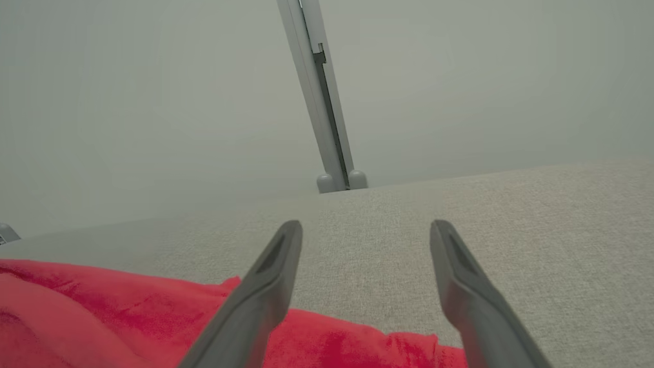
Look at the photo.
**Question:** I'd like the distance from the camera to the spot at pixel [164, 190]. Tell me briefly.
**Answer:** It's about 82.1 cm away.

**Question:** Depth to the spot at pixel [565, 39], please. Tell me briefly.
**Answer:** The spot at pixel [565, 39] sits about 51.0 cm away.

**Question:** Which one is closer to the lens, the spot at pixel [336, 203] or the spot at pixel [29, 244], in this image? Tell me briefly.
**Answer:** It looks like the spot at pixel [336, 203] is nearer.

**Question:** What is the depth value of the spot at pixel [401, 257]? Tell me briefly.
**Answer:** I'd say 24.7 cm.

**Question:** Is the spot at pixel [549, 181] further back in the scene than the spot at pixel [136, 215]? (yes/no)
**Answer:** no

